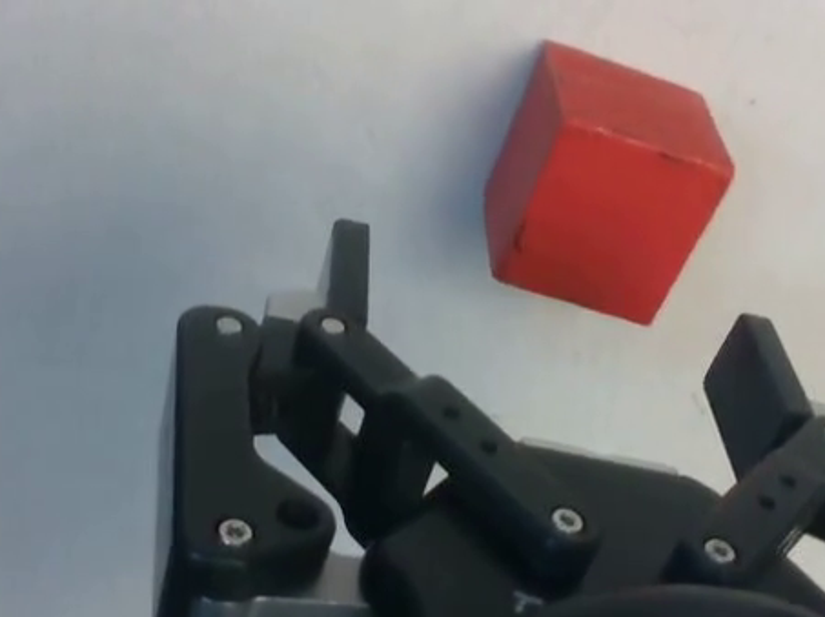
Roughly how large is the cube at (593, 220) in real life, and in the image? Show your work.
Actual size ≈ 6.8 cm
Endpoints: (562, 299), (651, 76)
Size in pixels = √((651 - 562)² + (299 - 76)²) = 240 px
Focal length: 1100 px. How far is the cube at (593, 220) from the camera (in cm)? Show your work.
Distance from the camera = focal length · actual size / size in pixels = 1100 · 6.8 / 240 = 31.2 cm
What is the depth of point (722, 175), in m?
0.283
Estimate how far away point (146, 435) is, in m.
0.411
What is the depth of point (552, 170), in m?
0.283
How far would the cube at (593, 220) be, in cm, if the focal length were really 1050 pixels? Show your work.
Distance from the camera = focal length · actual size / size in pixels = 1050 · 6.8 / 240 = 29.8 cm
